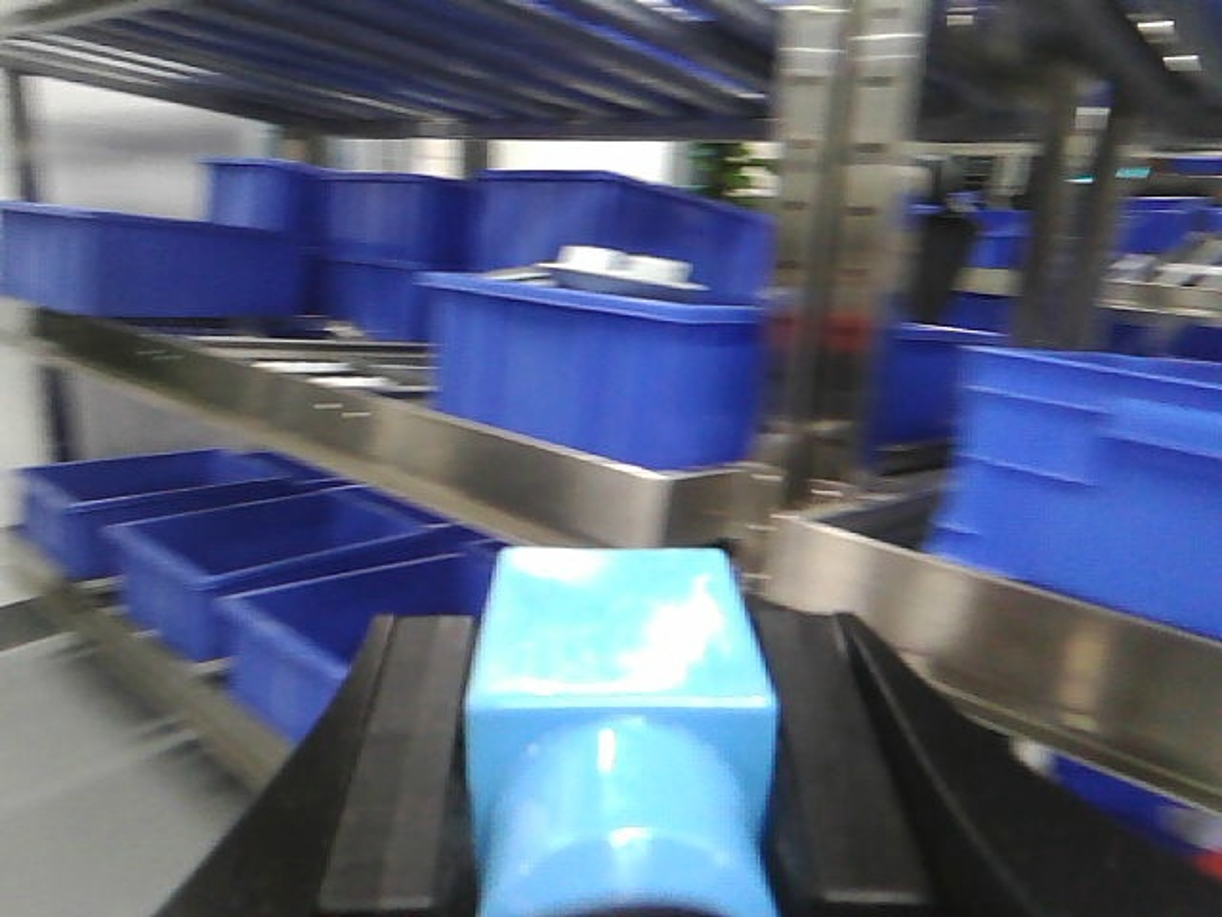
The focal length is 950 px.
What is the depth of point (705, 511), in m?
0.88
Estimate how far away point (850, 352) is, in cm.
78.2
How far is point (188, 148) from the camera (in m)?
2.38
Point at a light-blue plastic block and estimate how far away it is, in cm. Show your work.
Position in the image: (621, 640)
Opposite edges: (464, 732), (778, 732)
Span in the image = 778 - 464 = 314 px
Actual span ≈ 3.1 cm
Depth = focal length × actual span / span in the image = 950 × 3.1 / 314 = 9.4 cm
